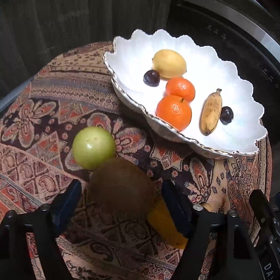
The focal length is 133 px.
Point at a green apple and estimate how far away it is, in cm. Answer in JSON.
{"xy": [94, 147], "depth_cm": 12.4}
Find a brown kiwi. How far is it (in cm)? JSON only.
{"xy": [122, 192], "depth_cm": 10.0}
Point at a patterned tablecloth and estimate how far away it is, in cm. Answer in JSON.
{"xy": [36, 133], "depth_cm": 16.7}
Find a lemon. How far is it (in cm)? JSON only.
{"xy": [169, 63], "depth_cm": 17.3}
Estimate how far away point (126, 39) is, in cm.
17.4
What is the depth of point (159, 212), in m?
0.11
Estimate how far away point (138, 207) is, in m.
0.10
